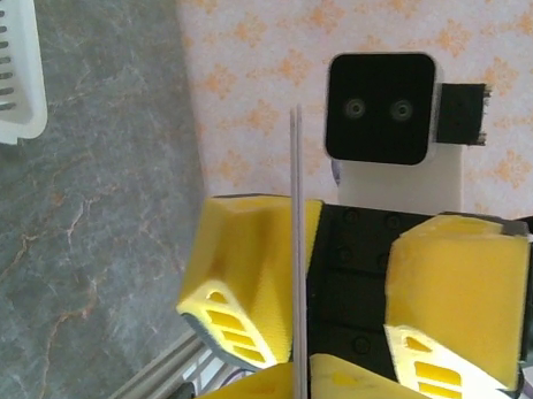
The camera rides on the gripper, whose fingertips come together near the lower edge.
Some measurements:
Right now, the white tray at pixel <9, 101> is 278 millimetres from the gripper tips.
